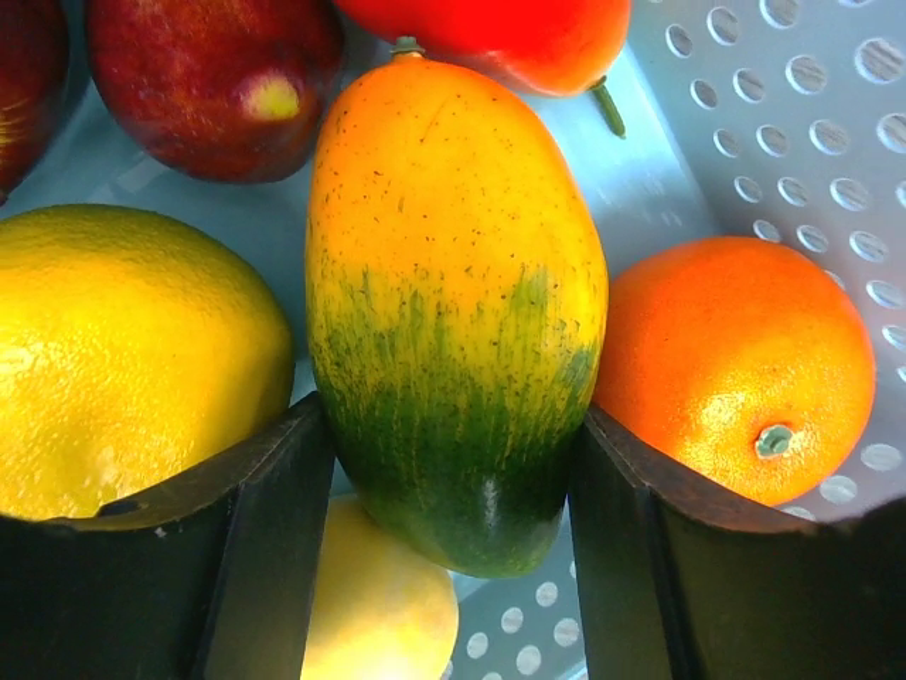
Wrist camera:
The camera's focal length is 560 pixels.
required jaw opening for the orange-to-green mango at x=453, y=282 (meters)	0.06
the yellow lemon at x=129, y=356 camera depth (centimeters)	10
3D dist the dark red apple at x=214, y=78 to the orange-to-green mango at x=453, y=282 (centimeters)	6
